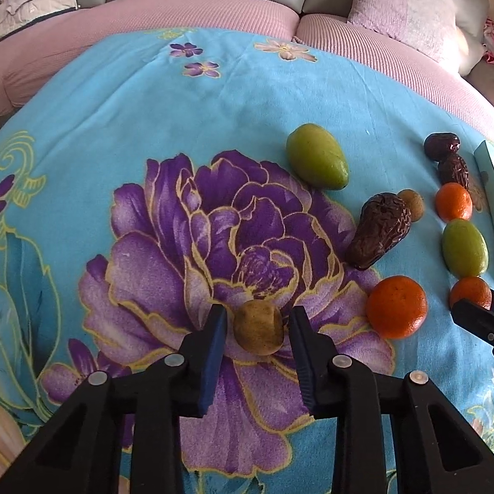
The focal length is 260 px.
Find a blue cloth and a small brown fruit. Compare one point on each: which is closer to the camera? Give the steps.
Blue cloth: pixel (125, 116), depth ≈ 17.2 cm
Small brown fruit: pixel (258, 333), depth ≈ 11.0 cm
Compare the depths: 11.0 < 17.2
Answer: small brown fruit
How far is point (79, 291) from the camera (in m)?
0.113
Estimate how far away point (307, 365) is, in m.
0.079
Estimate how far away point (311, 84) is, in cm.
24.0
